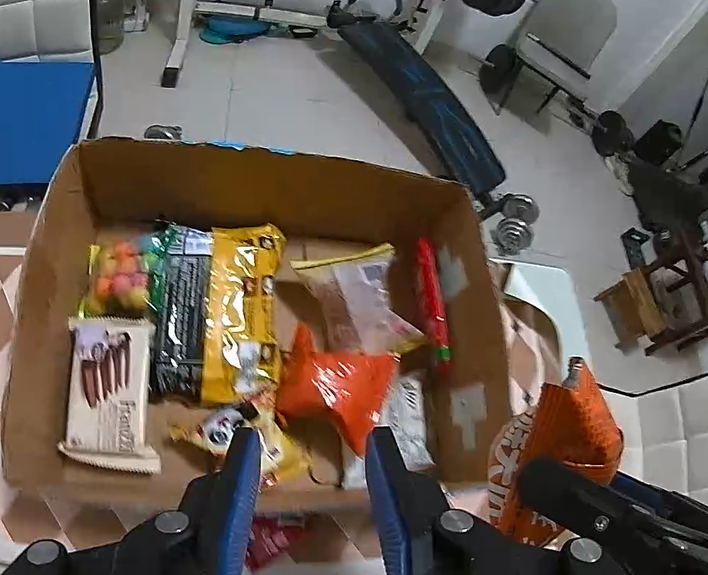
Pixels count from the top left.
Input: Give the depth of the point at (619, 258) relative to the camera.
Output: around 187.7 cm
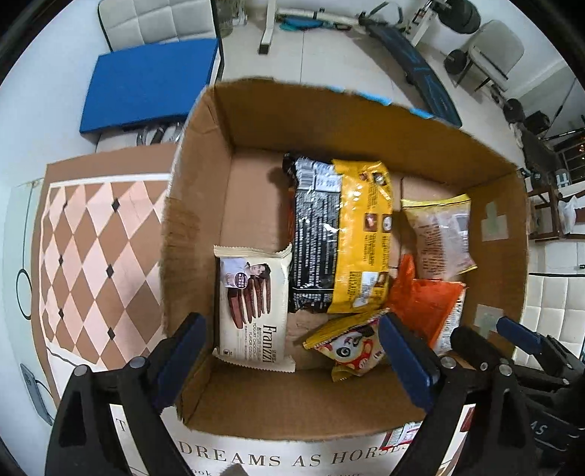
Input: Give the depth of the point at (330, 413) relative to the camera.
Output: around 13.8 cm
